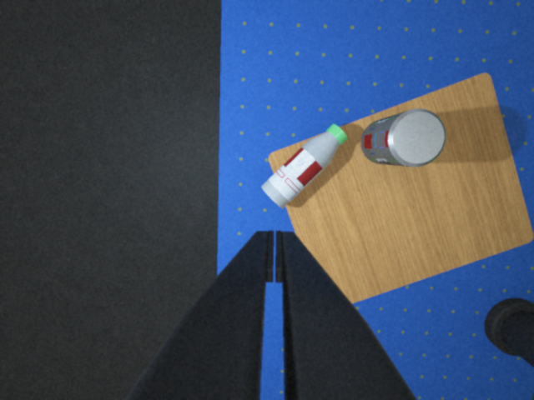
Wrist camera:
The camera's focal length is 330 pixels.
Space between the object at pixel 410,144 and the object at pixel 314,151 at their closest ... 2.4 centimeters
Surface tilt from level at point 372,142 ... 90°
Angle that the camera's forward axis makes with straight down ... 8°
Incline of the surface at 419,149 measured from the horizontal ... 0°
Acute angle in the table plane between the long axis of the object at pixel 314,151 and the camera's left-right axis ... 44°
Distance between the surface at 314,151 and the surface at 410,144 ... 12.4 centimeters
